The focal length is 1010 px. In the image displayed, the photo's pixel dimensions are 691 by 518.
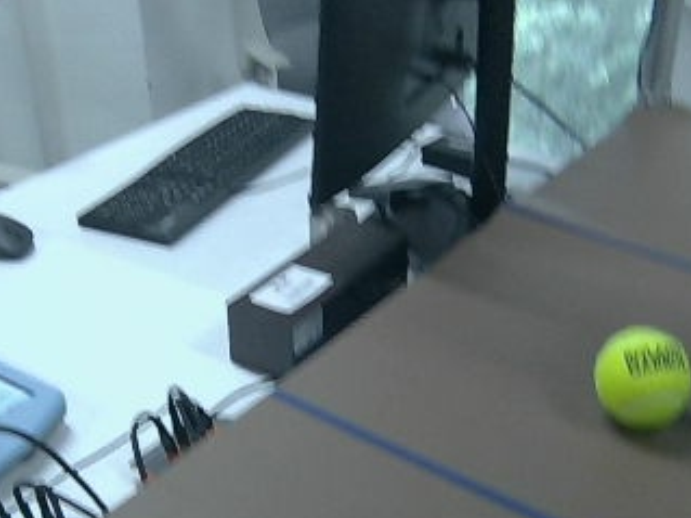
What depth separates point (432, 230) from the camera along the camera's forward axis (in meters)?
1.174

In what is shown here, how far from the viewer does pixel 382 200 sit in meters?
1.252

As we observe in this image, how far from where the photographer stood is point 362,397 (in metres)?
0.793

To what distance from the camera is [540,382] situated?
81.7 cm

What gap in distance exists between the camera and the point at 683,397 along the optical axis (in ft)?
2.445

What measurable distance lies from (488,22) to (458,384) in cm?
49.3

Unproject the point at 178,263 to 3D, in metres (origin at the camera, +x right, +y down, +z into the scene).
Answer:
(-0.202, 0.005, 1.209)

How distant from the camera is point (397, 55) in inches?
42.95

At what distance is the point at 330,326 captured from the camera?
101.7 centimetres

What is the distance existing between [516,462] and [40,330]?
576 mm

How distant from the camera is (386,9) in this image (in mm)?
1036

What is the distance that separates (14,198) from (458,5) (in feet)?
2.105

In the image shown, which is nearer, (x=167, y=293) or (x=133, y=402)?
(x=133, y=402)

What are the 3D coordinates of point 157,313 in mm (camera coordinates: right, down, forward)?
(-210, 60, 1106)

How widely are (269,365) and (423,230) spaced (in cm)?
27.9

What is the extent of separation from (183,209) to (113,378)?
1.192ft

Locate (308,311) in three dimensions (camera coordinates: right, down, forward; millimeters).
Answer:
(-36, 51, 984)

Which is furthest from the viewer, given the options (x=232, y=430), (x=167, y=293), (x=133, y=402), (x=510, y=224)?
(x=167, y=293)

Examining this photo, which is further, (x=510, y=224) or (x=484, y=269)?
(x=510, y=224)

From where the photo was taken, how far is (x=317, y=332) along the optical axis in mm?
1002

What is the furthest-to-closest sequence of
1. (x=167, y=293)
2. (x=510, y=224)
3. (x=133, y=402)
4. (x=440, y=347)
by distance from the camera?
(x=167, y=293)
(x=510, y=224)
(x=133, y=402)
(x=440, y=347)

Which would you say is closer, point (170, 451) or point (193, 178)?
point (170, 451)

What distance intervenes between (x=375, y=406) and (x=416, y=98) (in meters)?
0.498
